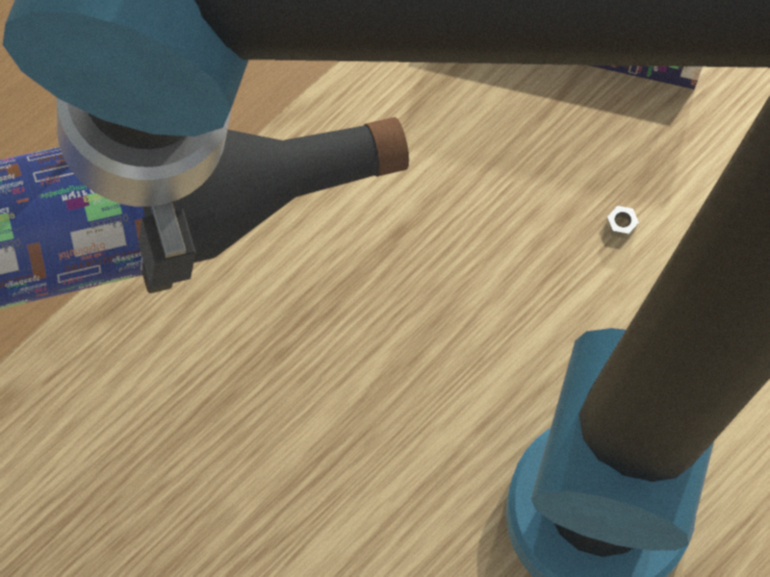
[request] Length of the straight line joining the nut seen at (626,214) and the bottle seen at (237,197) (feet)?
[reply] 1.5
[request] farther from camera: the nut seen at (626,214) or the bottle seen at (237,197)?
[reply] nut
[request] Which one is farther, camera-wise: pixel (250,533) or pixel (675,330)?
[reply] pixel (250,533)
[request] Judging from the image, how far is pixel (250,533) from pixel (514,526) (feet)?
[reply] 0.6
